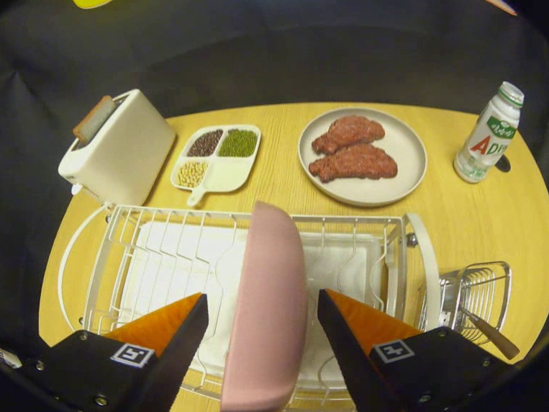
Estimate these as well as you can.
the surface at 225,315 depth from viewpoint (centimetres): 27
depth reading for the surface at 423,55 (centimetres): 30
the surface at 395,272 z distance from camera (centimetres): 25
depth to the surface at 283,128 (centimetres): 45
